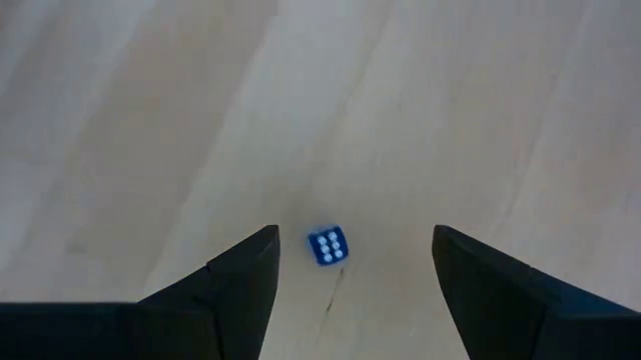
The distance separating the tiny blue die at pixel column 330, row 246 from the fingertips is 0.039 metres.
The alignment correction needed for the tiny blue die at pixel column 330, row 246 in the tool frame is 0.007 metres to the left and 0.021 metres down.
